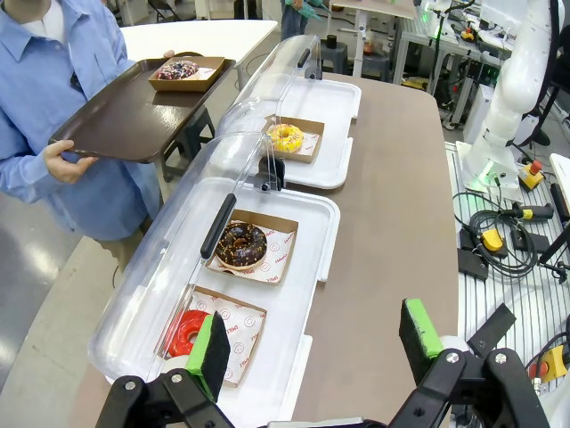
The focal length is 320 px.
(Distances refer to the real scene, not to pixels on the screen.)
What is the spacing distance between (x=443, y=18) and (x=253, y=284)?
182.5 cm

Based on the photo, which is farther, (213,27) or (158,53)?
(213,27)

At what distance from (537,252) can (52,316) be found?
2.103 m

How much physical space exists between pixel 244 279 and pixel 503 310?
611mm

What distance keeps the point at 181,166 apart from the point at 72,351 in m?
1.289

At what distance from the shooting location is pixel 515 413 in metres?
0.064

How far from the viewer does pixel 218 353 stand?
0.427ft

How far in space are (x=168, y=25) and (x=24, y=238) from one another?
1.629 meters

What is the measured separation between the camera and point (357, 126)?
32.53 inches

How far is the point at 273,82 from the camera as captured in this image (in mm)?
615

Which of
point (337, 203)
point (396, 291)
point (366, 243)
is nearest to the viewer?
point (396, 291)

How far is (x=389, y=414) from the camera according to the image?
0.403m

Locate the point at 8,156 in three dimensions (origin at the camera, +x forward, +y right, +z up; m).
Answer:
(0.486, -0.574, 0.129)

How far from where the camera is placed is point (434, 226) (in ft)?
2.037

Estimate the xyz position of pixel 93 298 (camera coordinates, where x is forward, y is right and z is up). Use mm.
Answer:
(1439, -986, -414)

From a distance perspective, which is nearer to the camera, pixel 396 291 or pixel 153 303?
pixel 153 303

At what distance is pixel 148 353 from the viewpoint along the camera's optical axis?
1.024ft

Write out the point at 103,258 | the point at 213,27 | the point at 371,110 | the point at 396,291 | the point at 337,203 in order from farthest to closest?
the point at 103,258 > the point at 213,27 > the point at 371,110 > the point at 337,203 > the point at 396,291

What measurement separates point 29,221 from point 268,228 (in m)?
2.076

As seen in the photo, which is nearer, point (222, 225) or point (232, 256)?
point (222, 225)

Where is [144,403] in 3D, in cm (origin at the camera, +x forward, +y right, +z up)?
(9.2, -4.9, -6.4)

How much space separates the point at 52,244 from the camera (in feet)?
5.358

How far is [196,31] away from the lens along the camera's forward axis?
4.471 feet
